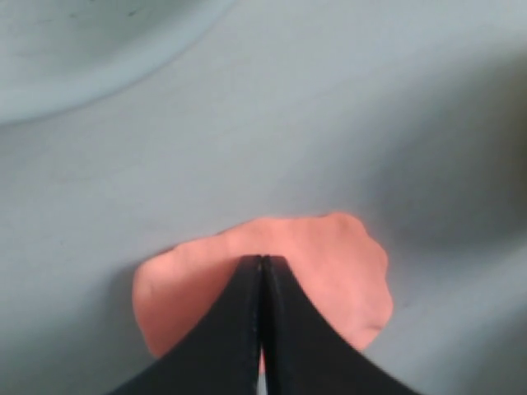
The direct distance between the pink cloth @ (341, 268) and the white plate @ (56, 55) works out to 3.8 inches.
